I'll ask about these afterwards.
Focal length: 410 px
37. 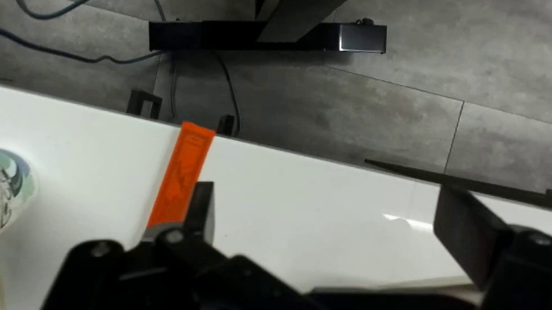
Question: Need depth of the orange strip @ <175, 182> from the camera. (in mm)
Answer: approx. 339 mm

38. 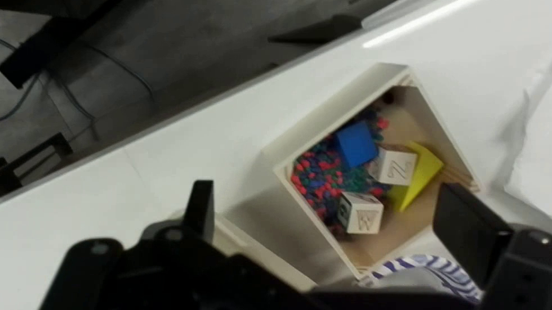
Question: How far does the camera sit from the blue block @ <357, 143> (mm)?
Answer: approx. 371 mm

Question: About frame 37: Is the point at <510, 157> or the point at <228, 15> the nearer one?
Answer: the point at <228, 15>

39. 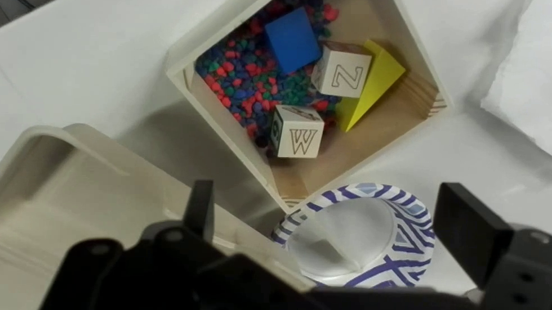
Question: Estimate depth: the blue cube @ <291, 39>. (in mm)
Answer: approx. 274 mm

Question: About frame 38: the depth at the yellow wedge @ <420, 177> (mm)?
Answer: approx. 381 mm

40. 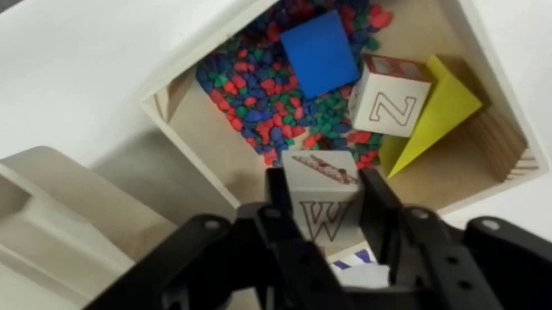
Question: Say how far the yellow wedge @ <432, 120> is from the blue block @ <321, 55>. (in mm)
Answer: approx. 64 mm

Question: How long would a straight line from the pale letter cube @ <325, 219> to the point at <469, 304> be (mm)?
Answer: approx. 86 mm

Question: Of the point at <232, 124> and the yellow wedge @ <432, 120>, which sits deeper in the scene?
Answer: the point at <232, 124>

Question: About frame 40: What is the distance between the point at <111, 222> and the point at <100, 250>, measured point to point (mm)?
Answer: approx. 110 mm

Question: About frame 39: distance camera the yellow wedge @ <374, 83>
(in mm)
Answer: approx. 291 mm

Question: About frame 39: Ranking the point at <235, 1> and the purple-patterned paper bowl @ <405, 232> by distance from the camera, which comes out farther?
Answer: the purple-patterned paper bowl @ <405, 232>

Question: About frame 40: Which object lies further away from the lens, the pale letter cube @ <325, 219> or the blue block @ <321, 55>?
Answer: the blue block

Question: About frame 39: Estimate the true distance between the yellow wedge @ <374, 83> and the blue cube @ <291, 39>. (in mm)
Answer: approx. 65 mm

